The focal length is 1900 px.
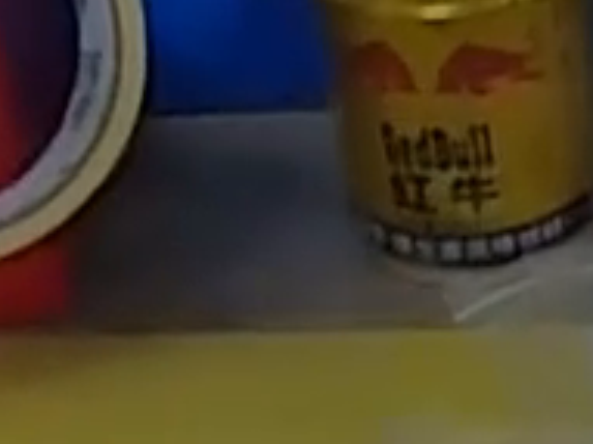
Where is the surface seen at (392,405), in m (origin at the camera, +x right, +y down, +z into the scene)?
(0.021, 0.039, 0.407)

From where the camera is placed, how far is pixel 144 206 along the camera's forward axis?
1.632 feet

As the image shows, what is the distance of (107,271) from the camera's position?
1.544 ft

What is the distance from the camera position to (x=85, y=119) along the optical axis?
1.379 feet

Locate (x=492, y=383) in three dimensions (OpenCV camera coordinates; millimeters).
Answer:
(42, 35, 405)

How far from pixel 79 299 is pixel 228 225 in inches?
1.79

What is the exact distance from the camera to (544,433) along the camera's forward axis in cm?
38.8

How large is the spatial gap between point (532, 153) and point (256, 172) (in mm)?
102

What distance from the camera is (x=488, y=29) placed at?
0.408m

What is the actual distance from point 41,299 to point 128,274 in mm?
22

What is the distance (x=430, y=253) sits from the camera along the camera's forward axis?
45.2cm

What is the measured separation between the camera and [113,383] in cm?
43.3

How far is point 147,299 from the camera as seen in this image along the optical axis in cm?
45.8

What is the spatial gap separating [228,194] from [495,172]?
94 millimetres

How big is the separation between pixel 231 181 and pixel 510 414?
5.27 inches

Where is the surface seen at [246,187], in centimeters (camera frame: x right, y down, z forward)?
(-1.3, -0.9, 49.9)

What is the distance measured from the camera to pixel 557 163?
430 mm
